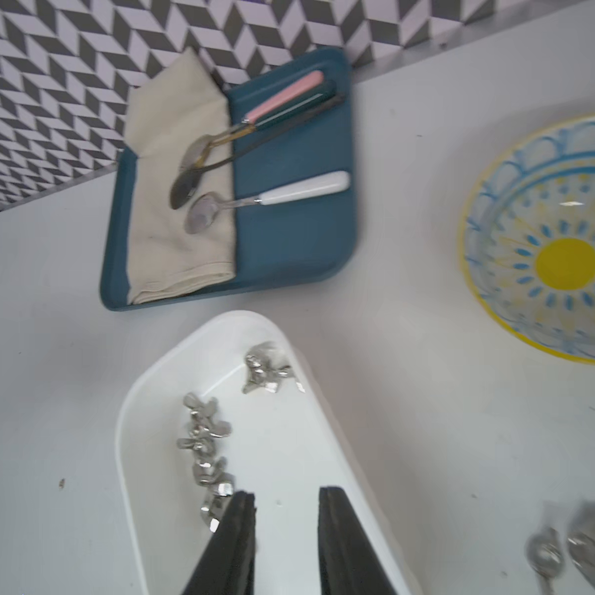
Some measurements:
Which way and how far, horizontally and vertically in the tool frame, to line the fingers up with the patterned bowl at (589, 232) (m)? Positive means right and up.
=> [+0.191, +0.037]
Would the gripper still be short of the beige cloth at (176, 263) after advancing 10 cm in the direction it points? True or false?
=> true
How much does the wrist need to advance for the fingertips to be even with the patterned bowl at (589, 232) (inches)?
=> 5.2
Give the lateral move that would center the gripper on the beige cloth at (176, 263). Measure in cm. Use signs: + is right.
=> -7.9
